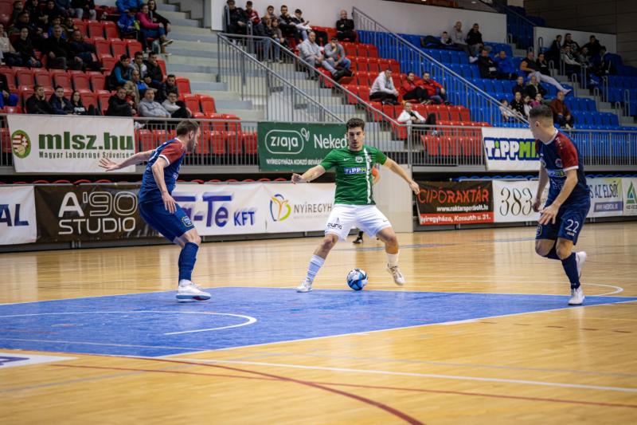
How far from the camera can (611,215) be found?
34.1 m

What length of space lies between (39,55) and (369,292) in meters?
16.0

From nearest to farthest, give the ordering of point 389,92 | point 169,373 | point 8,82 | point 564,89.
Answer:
1. point 169,373
2. point 8,82
3. point 389,92
4. point 564,89

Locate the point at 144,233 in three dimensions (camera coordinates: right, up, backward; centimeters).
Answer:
(-439, -52, -2442)

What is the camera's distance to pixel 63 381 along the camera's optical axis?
606 cm

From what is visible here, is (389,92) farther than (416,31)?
No

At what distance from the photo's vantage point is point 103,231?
23.6 metres

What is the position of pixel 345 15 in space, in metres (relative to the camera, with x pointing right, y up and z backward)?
(0.97, 6.94, -34.12)

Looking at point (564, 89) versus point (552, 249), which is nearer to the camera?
point (552, 249)

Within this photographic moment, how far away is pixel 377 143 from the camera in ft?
93.6

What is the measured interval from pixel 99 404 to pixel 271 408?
0.97 metres

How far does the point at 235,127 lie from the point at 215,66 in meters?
4.53

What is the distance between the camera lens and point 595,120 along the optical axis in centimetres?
3759

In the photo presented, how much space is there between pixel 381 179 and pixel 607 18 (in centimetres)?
1990

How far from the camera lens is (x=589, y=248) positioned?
19.5 meters

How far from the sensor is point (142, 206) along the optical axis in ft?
37.6

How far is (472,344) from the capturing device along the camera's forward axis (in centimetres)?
729

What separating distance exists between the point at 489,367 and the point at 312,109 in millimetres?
22607

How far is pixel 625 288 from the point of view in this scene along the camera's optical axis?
11430mm

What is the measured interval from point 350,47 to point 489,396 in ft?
95.7

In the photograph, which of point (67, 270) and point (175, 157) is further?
point (67, 270)

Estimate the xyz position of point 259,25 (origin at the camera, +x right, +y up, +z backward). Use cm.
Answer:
(-184, 577, -2997)

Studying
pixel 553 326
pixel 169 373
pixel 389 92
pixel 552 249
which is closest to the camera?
pixel 169 373
